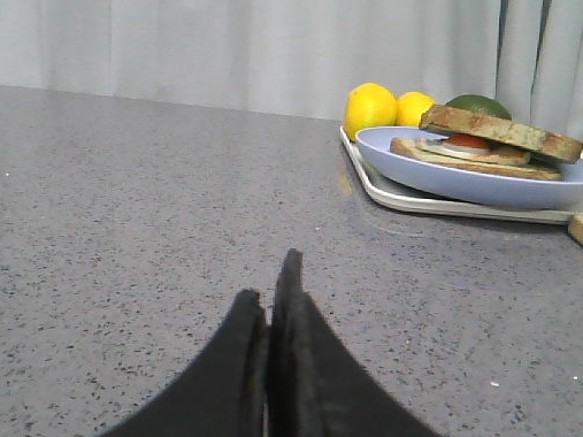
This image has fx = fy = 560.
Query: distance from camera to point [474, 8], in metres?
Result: 0.730 metres
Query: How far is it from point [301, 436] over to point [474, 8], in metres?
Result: 0.757 metres
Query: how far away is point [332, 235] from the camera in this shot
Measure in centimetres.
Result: 41.2 centimetres
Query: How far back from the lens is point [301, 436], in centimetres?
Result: 7.5 centimetres
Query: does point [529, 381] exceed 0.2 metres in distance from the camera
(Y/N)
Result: Y
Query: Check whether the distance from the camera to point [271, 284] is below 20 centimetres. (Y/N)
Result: N
